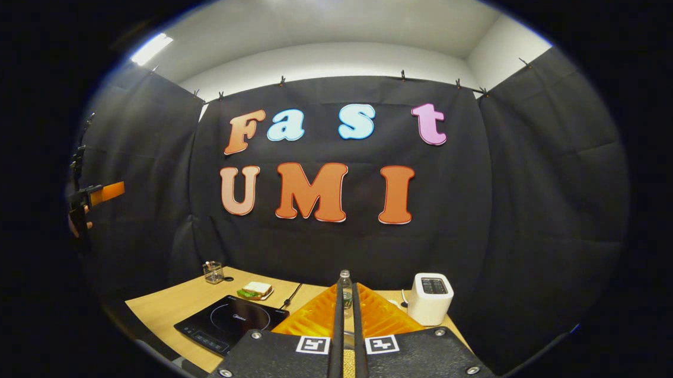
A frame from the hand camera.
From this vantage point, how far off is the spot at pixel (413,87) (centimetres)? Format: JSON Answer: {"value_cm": 89.4}
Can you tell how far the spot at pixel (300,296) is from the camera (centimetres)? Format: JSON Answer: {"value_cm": 66.4}
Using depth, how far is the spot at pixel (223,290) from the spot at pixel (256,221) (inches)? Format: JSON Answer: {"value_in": 18.2}
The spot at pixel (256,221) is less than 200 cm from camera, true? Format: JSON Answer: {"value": true}
